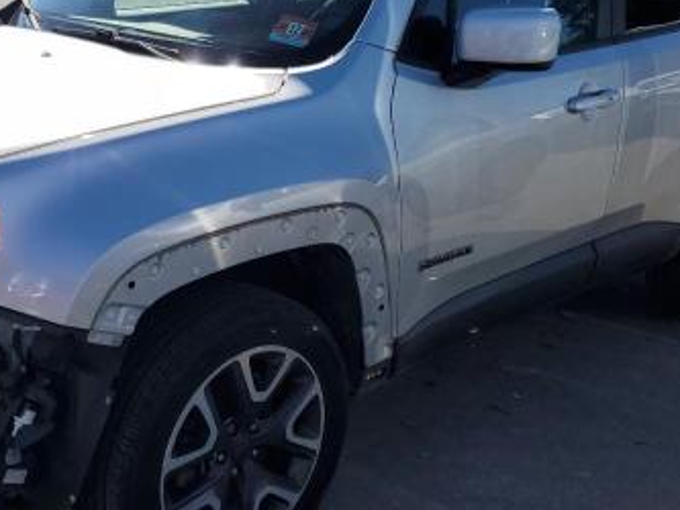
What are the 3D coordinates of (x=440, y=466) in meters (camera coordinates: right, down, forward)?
(0.34, 0.73, 3.89)

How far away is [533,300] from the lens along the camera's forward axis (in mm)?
4058

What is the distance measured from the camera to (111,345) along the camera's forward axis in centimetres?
254

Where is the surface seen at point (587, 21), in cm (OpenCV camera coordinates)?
(89, -85, 405)

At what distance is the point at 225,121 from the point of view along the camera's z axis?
2857 millimetres

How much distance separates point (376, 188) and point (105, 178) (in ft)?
2.92

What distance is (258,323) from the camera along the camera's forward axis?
2.86 meters

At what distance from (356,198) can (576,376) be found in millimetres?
1993

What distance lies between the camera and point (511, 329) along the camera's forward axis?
513cm

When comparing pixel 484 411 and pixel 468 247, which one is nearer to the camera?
pixel 468 247

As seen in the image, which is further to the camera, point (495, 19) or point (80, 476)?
point (495, 19)

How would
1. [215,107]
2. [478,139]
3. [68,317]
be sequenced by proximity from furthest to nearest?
[478,139]
[215,107]
[68,317]

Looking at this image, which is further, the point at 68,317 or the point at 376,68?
the point at 376,68

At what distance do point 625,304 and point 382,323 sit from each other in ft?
8.45

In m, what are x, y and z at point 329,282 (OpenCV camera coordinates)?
(-0.03, 0.08, 3.21)

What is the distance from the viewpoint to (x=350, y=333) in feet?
10.8

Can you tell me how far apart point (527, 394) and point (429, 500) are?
0.98m

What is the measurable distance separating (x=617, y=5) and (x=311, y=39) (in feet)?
4.82

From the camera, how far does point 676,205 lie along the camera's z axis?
474 centimetres

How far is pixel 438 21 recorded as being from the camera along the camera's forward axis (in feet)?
11.3

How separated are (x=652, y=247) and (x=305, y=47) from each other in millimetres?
2051

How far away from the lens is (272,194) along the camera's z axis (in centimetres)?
284

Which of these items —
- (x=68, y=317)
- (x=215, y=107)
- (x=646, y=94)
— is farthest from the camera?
(x=646, y=94)
